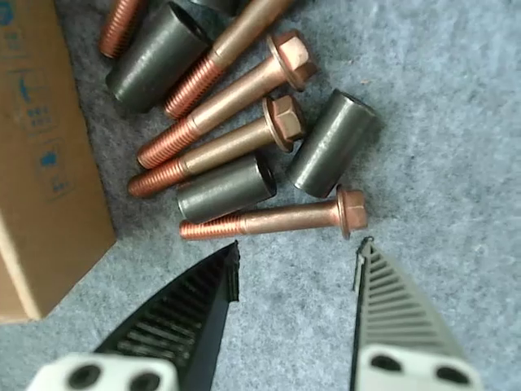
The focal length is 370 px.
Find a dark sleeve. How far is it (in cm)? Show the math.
Location: (226, 190)
Endpoints: (179, 208), (270, 172)
Size in the image = sqrt((270 - 179)**2 + (208 - 172)**2) = 98 px
True size ~ 3.7 cm
Distance = focal length * true size / size in the image = 370 * 3.7 / 98 = 14.0 cm
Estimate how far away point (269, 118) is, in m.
0.119
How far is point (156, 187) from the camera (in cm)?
14.6
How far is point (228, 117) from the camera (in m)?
0.130
